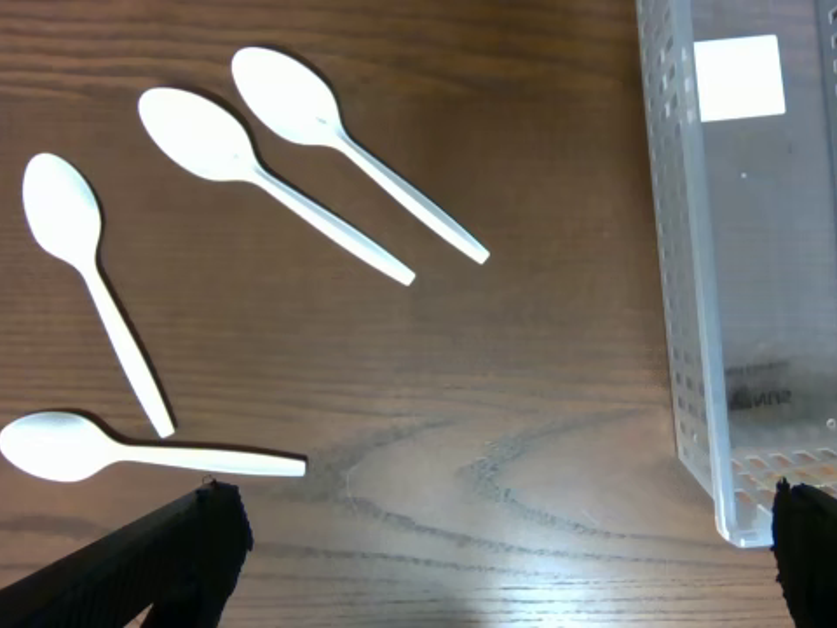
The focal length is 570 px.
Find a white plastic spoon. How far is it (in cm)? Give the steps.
Position in the image: (197, 133)
Edges: (143, 93), (380, 271)
Apparent size = sqrt((380 - 143)^2 + (271 - 93)^2) = 296 px
Physical size ≈ 15.9 cm
Distance = focal length * physical size / apparent size = 570 * 15.9 / 296 = 30.6 cm
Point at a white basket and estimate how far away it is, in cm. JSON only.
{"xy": [825, 201], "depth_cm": 32.0}
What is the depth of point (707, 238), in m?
0.232
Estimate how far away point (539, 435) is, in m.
0.319
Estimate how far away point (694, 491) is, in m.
0.323
